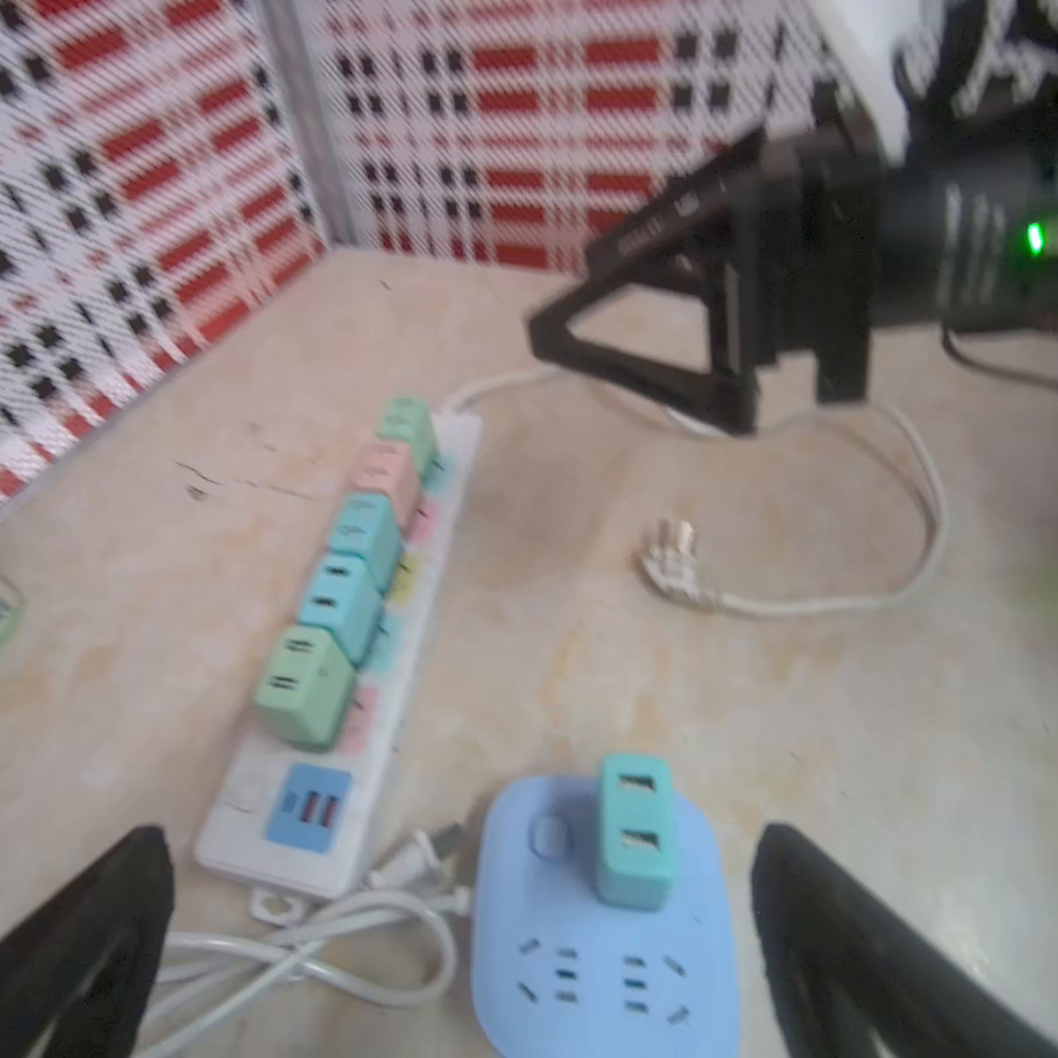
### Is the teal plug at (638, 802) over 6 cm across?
No

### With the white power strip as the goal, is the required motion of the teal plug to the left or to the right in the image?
Left

